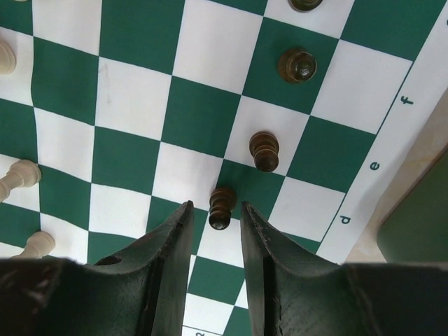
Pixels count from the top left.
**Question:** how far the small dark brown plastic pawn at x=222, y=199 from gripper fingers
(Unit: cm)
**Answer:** about 0.7 cm

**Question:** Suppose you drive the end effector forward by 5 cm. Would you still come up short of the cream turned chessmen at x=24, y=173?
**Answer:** no

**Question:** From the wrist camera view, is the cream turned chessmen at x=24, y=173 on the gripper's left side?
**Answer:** yes

